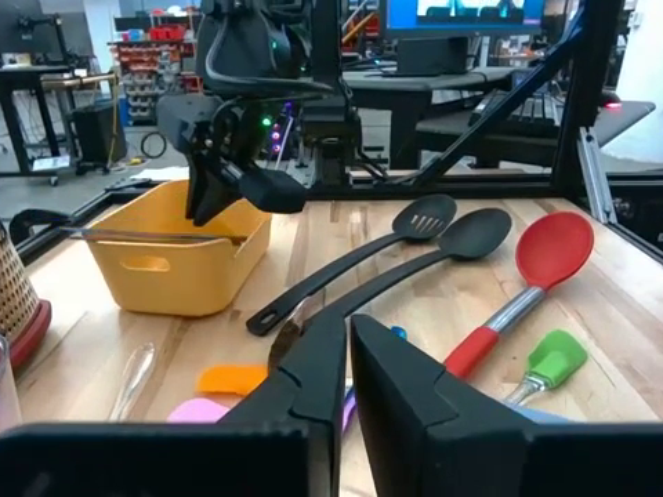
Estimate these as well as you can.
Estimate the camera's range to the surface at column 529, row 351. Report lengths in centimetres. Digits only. 36.5
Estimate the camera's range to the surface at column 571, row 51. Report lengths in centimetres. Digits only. 64.6
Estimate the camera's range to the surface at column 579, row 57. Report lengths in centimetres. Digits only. 63.9
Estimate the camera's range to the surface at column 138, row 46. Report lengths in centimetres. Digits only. 410.8
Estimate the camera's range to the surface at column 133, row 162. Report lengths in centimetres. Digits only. 447.3
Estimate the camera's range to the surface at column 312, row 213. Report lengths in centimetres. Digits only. 67.1
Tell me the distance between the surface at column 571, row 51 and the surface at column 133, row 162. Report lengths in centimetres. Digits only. 454.4
